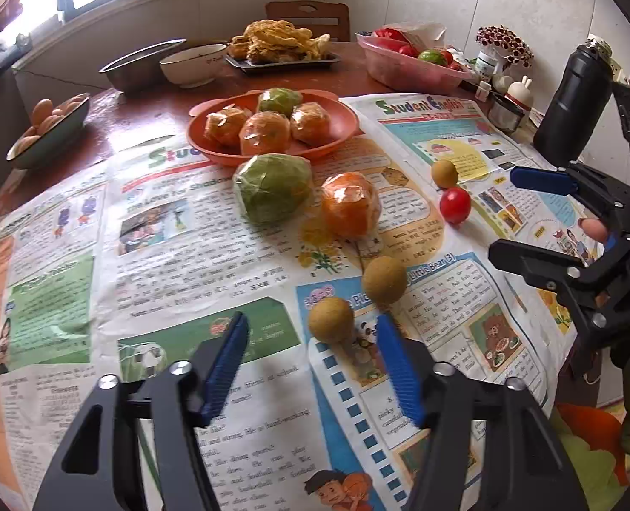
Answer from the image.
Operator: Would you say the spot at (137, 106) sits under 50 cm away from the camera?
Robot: yes
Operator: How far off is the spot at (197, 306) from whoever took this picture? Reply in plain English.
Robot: Depth: 13.6 cm.
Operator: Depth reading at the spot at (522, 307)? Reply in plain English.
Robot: It's 15.1 cm away.
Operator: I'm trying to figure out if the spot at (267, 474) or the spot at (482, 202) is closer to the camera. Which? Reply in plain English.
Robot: I'd say the spot at (267, 474).
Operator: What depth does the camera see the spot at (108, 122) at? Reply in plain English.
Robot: Estimated at 27.1 cm.
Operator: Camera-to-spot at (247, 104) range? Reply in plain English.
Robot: Approximately 24.2 cm.
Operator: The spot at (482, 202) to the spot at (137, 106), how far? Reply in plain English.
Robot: Best guess: 48.3 cm.
